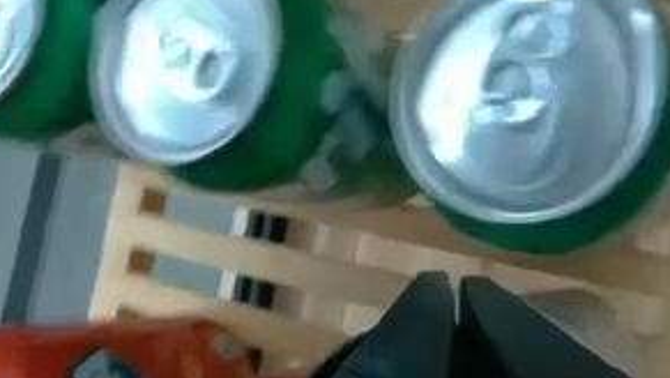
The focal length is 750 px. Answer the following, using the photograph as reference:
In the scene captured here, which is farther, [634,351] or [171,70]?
[634,351]

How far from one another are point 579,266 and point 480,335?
7.11 inches

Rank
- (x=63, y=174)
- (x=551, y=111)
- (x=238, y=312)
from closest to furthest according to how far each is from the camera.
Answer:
(x=551, y=111), (x=238, y=312), (x=63, y=174)

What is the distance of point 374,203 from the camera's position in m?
0.266

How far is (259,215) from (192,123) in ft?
0.458

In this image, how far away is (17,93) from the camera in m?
0.211

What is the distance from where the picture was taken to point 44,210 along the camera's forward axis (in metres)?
1.726

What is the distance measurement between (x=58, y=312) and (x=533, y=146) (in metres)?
1.685

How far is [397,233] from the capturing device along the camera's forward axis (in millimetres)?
283

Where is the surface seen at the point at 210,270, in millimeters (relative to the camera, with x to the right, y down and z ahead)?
(-52, 35, 324)

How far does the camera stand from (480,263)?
270 mm

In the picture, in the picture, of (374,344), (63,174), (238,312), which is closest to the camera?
(374,344)

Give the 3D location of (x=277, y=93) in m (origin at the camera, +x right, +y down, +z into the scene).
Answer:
(-0.013, -0.022, 0.173)

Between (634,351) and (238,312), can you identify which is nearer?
(634,351)

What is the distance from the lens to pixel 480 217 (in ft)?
0.480

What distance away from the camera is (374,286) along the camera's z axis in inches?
11.23

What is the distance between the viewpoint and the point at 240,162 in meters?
0.179

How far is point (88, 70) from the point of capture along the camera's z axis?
21.8 cm

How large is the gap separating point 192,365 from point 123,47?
0.404 feet

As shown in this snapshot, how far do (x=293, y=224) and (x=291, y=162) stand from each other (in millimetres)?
126

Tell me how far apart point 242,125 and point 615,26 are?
83 millimetres

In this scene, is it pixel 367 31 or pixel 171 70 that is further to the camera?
pixel 367 31

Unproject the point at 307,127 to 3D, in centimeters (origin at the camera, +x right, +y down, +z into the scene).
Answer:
(-0.6, -1.5, 18.1)
